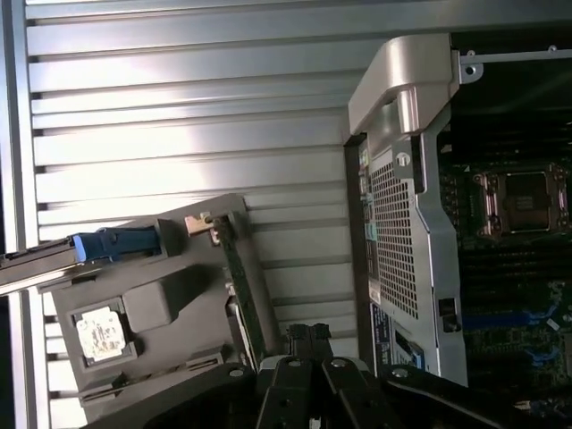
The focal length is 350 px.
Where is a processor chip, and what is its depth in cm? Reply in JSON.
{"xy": [100, 330], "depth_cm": 34.6}
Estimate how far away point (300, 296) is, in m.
0.370
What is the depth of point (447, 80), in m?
0.208
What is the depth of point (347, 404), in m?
0.081
